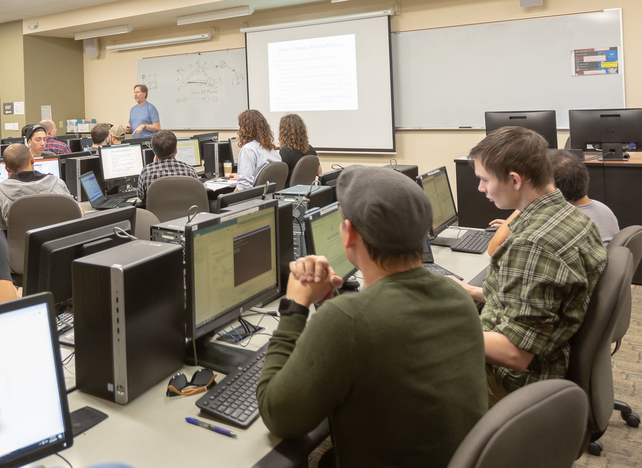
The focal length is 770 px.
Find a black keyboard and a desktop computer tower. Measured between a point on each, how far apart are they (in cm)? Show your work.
Black keyboard: pixel (236, 393), depth ≈ 191.3 cm
Desktop computer tower: pixel (128, 318), depth ≈ 186.7 cm
Difference in the image plane ≈ 32.2 cm
Depth difference = 191.3 − 186.7 = 4.6 cm
Total distance = √(difference in the image plane² + depth difference²) = √(32.2² + 4.6²) = 32.5 cm
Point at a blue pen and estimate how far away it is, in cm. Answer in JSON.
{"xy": [210, 427], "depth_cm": 180.8}
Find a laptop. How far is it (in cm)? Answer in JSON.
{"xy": [99, 194], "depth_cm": 490.0}
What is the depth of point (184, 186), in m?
4.114
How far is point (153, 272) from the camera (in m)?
1.926
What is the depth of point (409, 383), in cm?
157.2
